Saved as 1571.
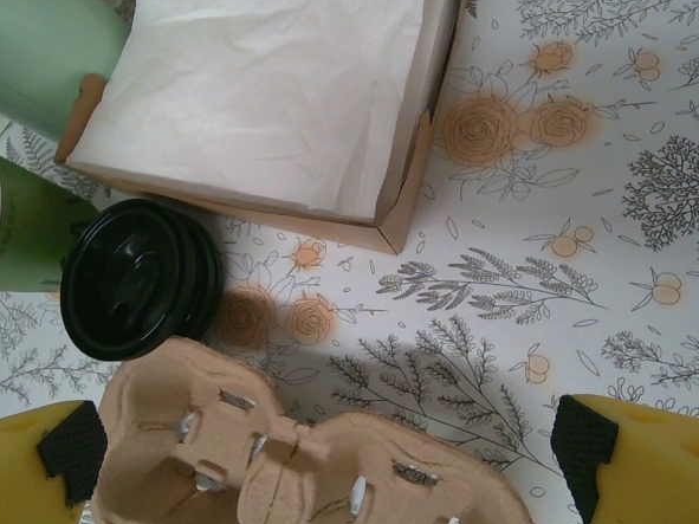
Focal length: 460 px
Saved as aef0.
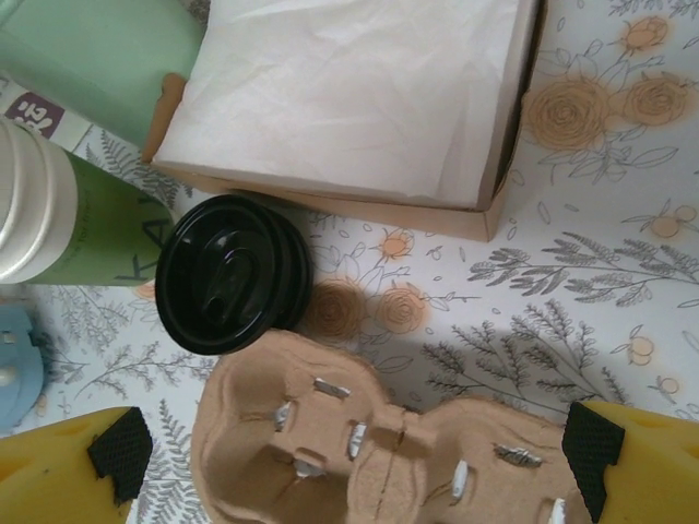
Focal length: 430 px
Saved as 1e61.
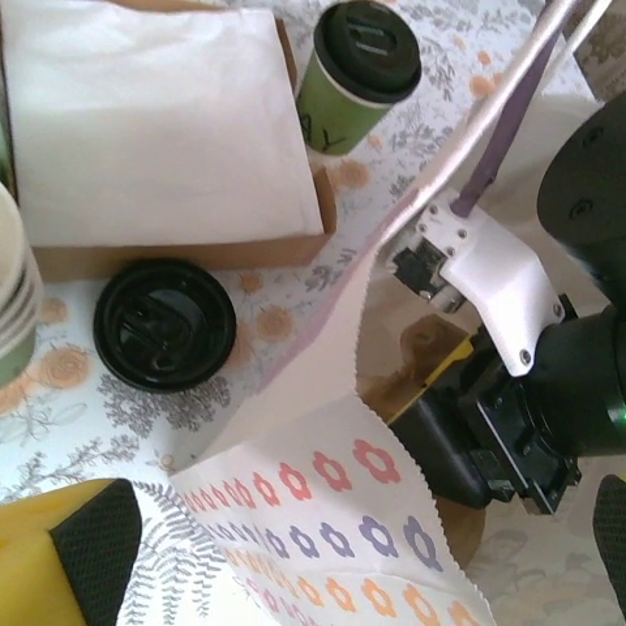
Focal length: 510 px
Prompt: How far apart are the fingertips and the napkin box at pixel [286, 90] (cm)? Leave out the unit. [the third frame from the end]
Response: 19.6

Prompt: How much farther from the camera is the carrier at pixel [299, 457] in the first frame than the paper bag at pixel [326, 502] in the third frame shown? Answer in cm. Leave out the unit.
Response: 6.5

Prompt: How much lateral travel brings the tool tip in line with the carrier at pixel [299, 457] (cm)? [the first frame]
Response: left by 1.2

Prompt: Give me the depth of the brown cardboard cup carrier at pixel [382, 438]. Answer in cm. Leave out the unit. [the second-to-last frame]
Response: 19.9

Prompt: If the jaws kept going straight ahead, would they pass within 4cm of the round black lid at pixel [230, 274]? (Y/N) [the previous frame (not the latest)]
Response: N

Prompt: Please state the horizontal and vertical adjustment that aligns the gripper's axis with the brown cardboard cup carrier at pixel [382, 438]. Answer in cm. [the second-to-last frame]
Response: right by 1.3, down by 8.7

